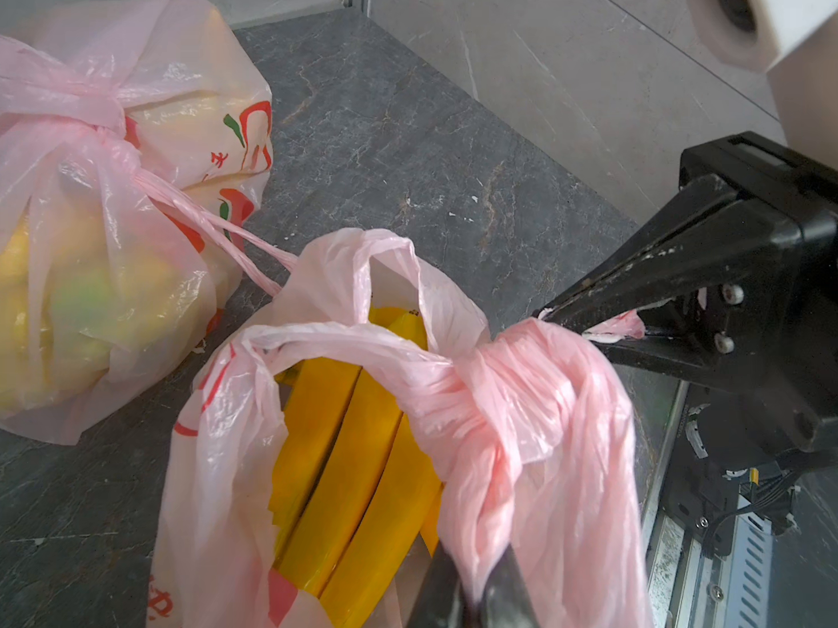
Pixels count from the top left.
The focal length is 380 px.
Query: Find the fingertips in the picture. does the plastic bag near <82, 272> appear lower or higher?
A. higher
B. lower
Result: A
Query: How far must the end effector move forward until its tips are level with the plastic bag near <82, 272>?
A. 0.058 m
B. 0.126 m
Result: B
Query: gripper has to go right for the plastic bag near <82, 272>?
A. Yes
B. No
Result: B
